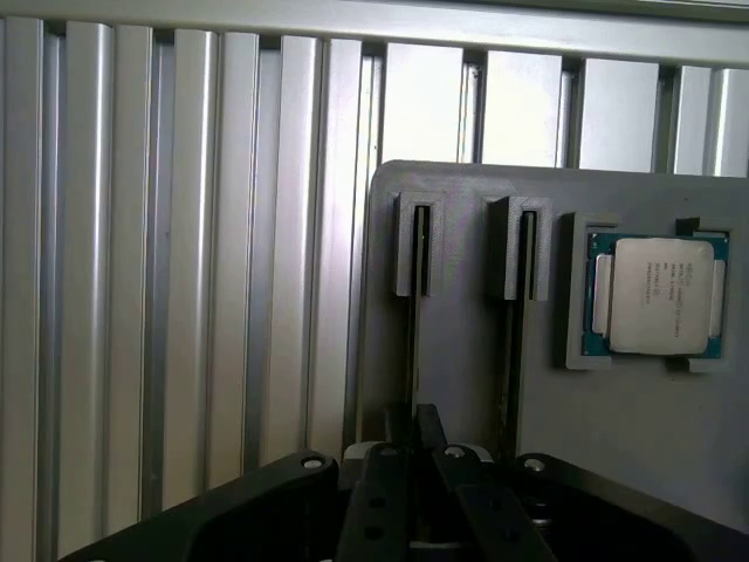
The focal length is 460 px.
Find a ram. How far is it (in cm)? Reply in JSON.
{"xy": [412, 340], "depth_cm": 16.7}
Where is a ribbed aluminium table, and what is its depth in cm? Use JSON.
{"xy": [177, 294], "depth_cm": 17.8}
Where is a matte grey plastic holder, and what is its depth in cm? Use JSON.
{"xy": [655, 445], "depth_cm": 18.1}
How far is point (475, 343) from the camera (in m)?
0.18
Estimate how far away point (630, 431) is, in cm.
18.0
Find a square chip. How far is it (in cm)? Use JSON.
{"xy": [661, 296], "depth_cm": 16.5}
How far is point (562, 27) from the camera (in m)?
0.18
